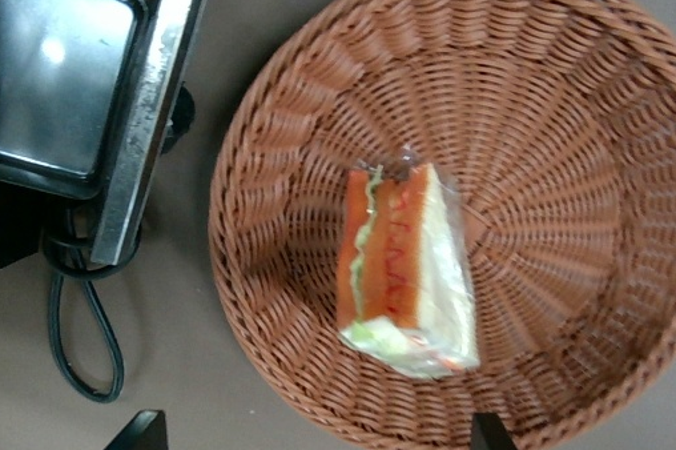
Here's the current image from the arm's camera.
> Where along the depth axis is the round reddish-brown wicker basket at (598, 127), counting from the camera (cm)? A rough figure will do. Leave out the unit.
31
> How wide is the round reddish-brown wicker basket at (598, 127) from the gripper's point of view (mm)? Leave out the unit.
289
